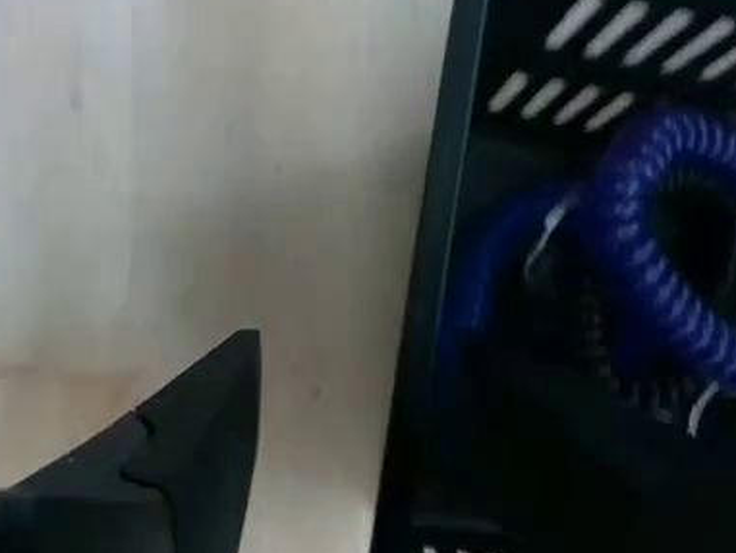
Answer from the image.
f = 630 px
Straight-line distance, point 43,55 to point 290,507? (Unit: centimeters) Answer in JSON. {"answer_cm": 10.6}
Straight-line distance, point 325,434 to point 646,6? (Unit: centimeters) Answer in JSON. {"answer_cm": 9.5}
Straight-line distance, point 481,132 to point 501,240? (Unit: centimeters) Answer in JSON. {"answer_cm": 2.6}
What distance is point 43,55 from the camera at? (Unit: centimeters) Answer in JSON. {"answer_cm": 12.2}
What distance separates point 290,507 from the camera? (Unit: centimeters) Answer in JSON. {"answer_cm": 13.0}
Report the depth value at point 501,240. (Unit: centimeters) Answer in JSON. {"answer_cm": 12.4}
